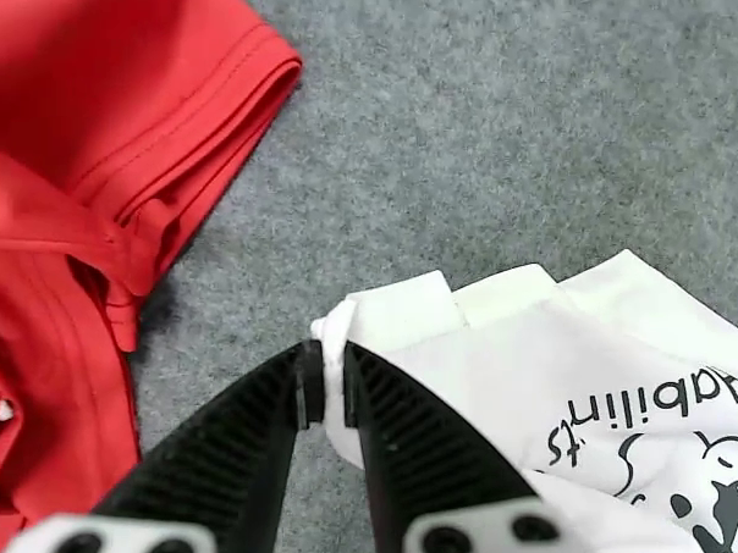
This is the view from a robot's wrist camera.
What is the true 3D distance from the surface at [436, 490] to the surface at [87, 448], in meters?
Straight line: 0.169 m.
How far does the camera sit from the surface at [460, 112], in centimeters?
Approximately 23.0 cm.
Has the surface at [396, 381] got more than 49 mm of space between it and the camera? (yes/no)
Yes
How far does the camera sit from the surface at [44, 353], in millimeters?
I'd say 194 mm.
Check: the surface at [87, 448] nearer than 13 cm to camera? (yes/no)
No
